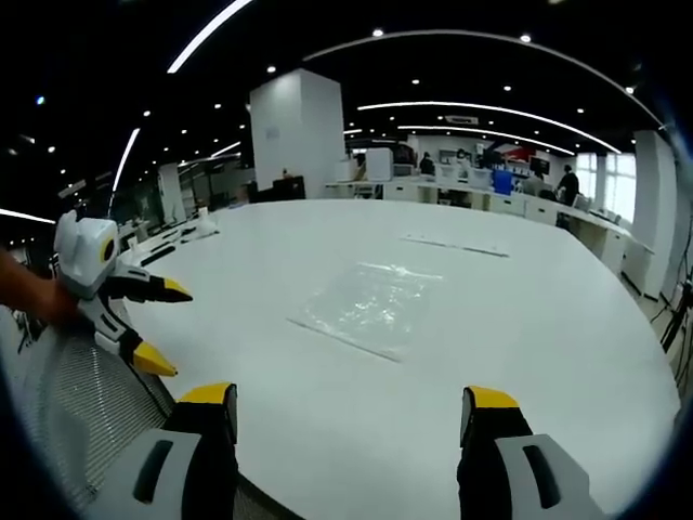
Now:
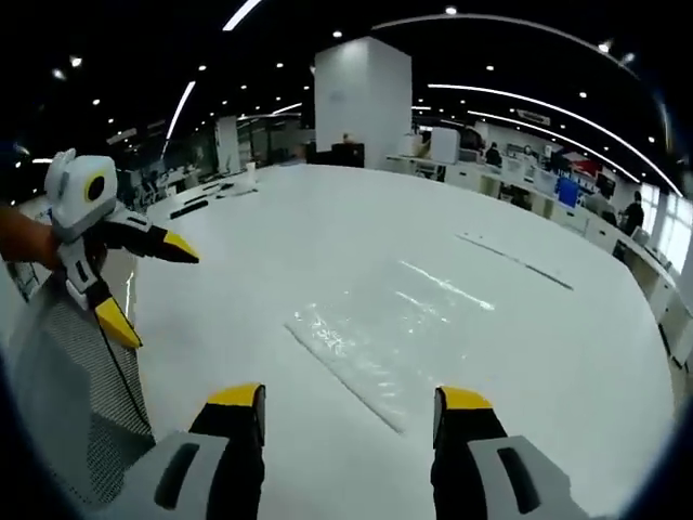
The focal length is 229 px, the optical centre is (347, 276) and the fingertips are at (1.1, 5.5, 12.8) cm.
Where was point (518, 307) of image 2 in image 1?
[463, 277]
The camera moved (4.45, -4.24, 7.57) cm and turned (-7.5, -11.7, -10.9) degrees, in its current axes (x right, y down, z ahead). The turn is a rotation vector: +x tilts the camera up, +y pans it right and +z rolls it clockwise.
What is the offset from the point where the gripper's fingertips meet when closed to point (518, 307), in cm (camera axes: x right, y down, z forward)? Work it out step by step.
In image 1: (463, 277)
Lens distortion: too large to triangulate
Estimated depth ≈ 25.4 cm
Right of the camera ≈ 24.0 cm
Down from the camera ≈ 4.3 cm
From the fingertips = (right, down, depth) - fingertips = (24.0, 4.3, 25.4) - (1.1, 5.5, 12.8) = (22.9, -1.2, 12.6) cm
Would closing now pinch that exact spot? no
